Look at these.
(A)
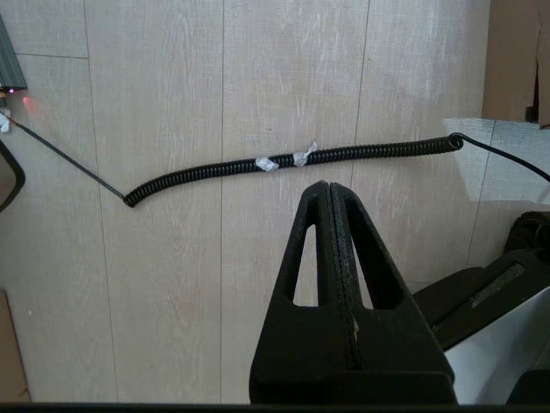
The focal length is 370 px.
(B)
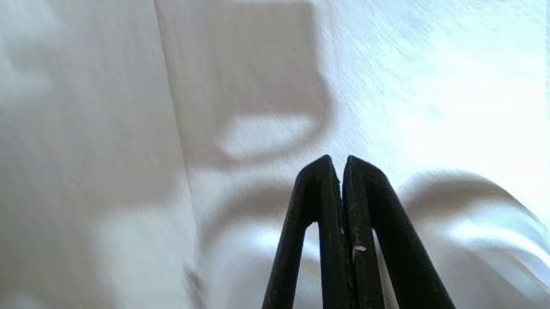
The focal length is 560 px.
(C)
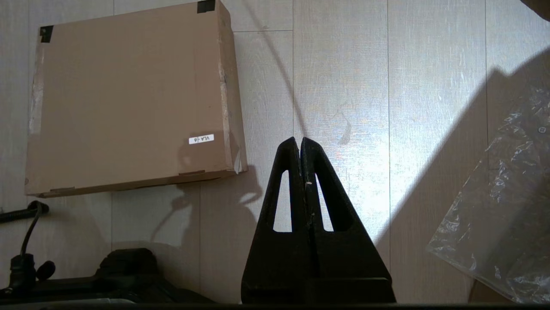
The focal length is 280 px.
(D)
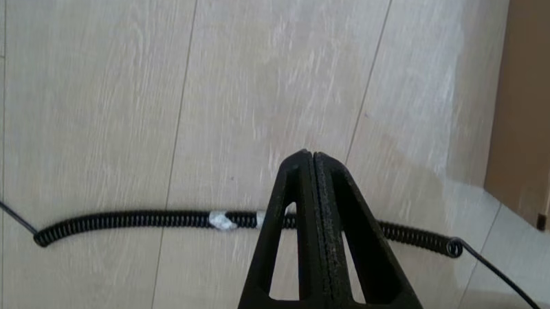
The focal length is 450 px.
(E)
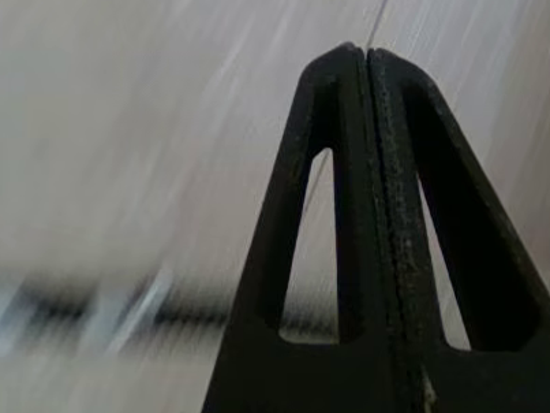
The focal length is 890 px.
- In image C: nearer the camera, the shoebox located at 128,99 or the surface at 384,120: shoebox located at 128,99
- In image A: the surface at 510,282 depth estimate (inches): 15
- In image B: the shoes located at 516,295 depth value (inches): 14
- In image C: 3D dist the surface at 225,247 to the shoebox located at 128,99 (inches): 14
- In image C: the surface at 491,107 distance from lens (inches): 23
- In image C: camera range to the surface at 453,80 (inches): 23
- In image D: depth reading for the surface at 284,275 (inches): 22
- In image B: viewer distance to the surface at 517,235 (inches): 14
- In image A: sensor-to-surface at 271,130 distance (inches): 23
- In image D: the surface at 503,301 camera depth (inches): 24
